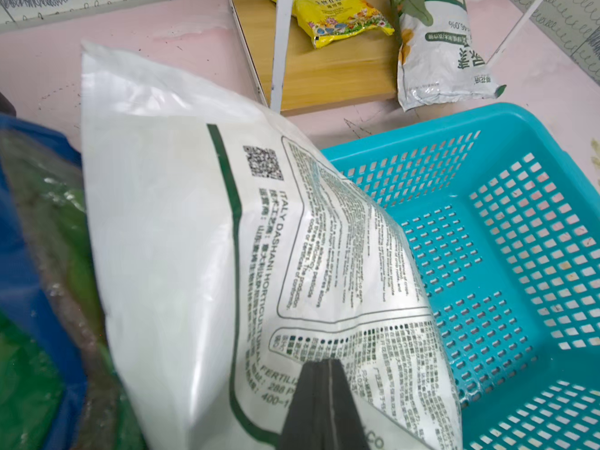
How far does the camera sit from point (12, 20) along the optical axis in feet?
1.253

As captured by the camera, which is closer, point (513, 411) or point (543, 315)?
point (513, 411)

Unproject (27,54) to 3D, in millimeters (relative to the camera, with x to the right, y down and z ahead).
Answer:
(-307, -182, 356)

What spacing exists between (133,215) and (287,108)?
0.262 metres

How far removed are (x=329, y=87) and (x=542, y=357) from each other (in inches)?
13.54

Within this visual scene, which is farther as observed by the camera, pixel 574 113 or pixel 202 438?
pixel 574 113

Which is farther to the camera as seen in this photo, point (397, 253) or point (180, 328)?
point (397, 253)

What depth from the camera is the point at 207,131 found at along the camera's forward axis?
11.1cm

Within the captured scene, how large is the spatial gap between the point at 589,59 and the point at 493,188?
469mm

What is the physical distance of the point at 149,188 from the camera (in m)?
0.096

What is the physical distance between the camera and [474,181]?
0.328m

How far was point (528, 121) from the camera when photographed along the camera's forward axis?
265mm

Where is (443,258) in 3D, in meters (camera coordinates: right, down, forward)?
(0.154, 0.033, 0.318)

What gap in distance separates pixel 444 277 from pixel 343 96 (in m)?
0.218

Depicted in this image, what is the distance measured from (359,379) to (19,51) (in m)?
0.478

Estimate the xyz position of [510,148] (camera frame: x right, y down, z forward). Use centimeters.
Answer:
(21.0, -7.2, 28.5)

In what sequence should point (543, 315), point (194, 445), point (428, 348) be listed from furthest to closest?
point (543, 315), point (428, 348), point (194, 445)

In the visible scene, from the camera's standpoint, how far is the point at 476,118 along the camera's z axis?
10.18 inches

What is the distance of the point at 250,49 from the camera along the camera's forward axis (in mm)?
350

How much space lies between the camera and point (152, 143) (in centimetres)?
10.1

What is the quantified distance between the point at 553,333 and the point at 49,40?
628mm

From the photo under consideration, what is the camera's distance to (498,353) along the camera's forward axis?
0.291 metres

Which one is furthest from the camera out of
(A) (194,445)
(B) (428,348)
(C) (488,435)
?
(C) (488,435)
